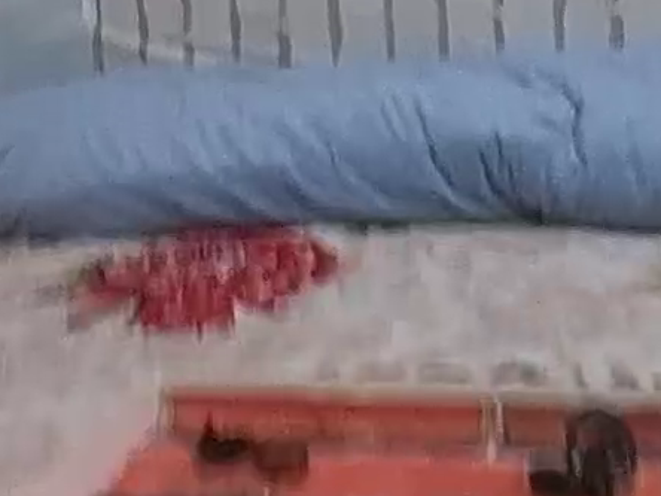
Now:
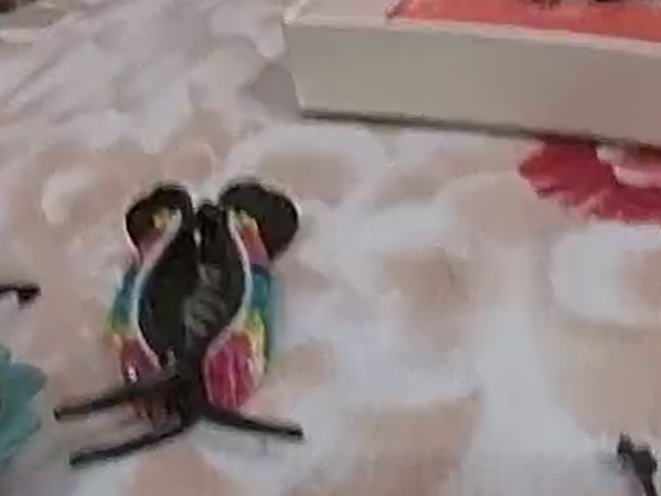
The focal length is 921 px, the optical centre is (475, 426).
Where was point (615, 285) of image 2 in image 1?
out of view
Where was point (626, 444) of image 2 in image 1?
out of view
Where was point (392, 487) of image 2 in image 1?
out of view
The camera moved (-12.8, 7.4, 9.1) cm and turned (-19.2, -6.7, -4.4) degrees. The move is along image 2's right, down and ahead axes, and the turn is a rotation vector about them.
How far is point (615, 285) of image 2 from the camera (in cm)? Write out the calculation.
Match in image 1: out of view, so can't triangulate
Depth by eye ≈ 23.2 cm
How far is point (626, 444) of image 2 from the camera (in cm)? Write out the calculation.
Match in image 1: out of view, so can't triangulate
Depth by eye ≈ 18.9 cm
